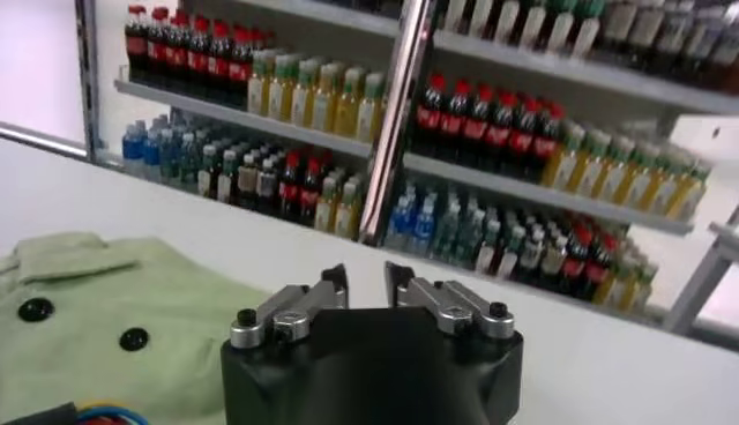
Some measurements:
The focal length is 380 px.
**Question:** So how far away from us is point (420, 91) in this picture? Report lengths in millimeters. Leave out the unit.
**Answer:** 1104

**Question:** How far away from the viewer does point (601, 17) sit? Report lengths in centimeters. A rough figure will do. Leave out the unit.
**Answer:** 103

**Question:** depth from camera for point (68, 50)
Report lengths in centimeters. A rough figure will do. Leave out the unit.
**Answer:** 192

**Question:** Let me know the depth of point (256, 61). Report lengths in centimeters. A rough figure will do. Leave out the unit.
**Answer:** 118

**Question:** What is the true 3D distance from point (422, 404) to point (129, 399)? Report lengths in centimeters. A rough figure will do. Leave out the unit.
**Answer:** 17

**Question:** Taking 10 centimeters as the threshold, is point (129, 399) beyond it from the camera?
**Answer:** yes

